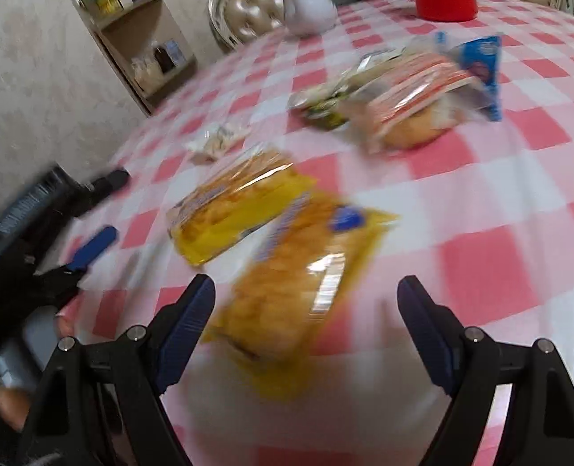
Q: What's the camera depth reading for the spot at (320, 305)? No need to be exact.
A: 14 cm
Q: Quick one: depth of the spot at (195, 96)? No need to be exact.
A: 55 cm
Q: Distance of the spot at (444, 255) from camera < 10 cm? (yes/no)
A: no
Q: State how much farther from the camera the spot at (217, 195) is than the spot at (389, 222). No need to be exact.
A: 3 cm
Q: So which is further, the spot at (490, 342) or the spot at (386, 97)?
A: the spot at (386, 97)
